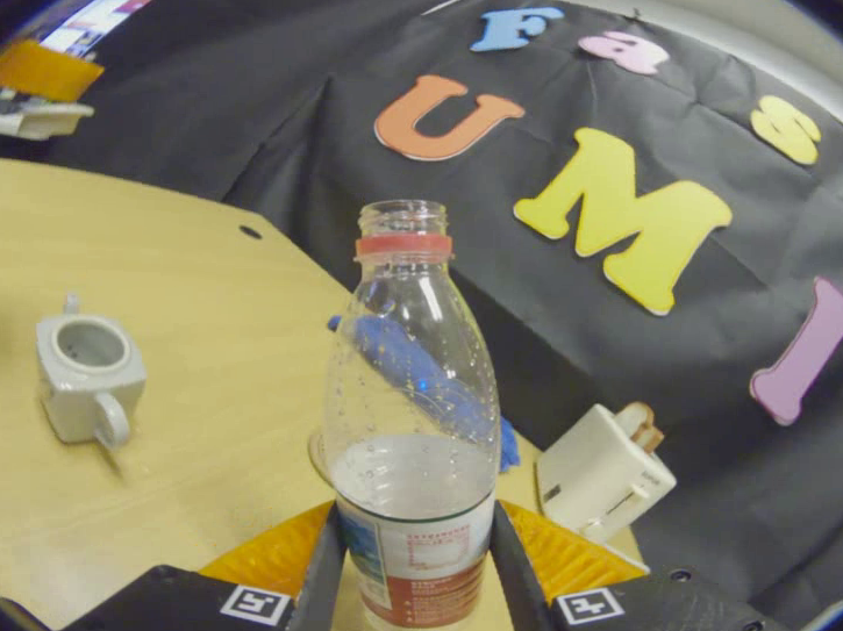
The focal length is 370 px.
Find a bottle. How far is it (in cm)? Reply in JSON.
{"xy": [413, 388], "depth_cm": 10.4}
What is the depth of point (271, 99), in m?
0.74
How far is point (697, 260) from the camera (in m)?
0.53
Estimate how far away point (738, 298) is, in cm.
48.3
